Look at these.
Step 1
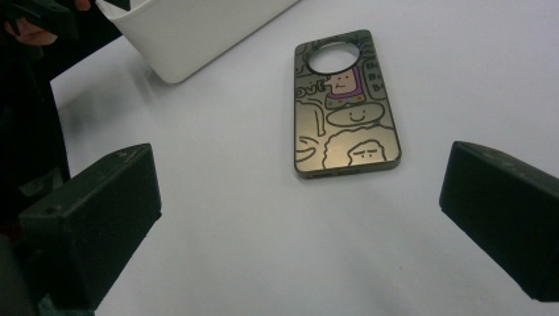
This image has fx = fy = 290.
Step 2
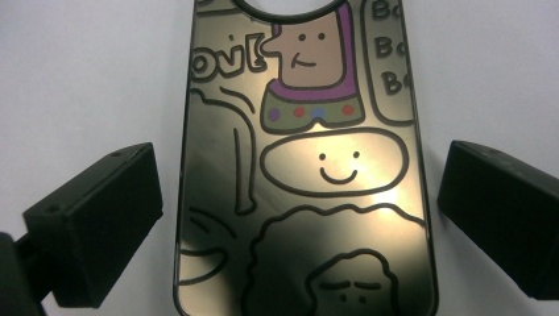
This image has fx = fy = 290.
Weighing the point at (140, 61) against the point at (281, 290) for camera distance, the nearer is the point at (281, 290).
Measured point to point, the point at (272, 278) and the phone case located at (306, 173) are 33 mm apart.
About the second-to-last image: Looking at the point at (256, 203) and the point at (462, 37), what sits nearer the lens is the point at (256, 203).
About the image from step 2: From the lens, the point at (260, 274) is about 85 mm away.
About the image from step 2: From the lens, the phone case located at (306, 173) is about 91 mm away.
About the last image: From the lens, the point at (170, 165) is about 109 mm away.
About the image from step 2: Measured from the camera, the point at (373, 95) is 95 mm away.
